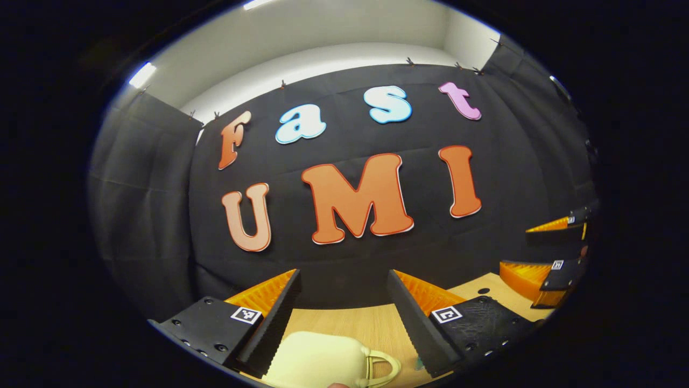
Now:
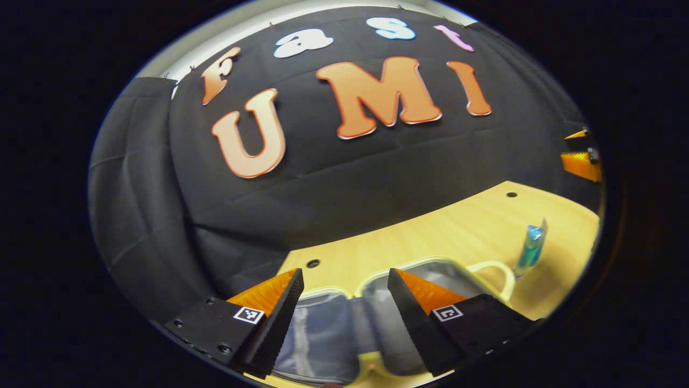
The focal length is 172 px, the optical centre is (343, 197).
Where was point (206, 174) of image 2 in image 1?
[213, 233]
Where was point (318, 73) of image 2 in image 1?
[303, 175]
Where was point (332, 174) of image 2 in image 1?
[304, 266]
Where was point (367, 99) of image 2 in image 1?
[340, 210]
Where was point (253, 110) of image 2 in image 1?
[251, 198]
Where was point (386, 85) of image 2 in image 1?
[361, 194]
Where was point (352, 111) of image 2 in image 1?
[326, 219]
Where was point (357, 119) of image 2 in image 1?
[329, 228]
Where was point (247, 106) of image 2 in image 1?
[247, 193]
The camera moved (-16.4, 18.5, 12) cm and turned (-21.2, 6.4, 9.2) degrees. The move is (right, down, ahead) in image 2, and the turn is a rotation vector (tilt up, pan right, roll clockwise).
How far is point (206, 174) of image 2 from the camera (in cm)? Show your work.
In image 1: (213, 233)
Lens distortion: too large to triangulate
Depth ≈ 55.8 cm
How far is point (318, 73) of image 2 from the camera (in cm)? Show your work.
In image 1: (303, 175)
Lens distortion: too large to triangulate
Depth ≈ 43.4 cm
